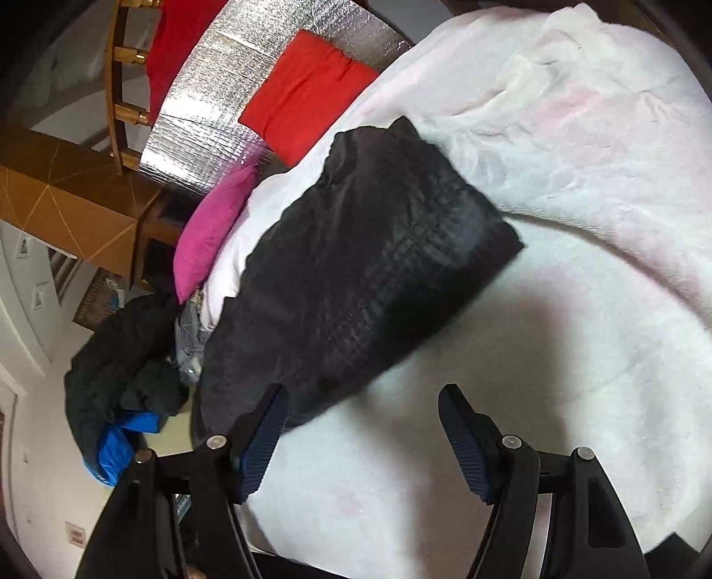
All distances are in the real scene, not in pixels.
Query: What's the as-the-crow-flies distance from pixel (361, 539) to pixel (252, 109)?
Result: About 1114mm, straight-line.
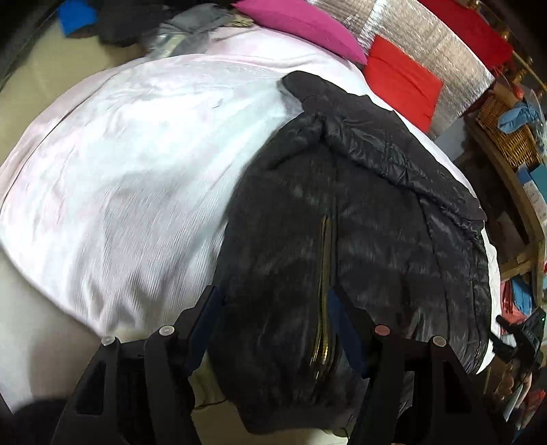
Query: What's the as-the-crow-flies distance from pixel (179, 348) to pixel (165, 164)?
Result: About 177mm, straight-line.
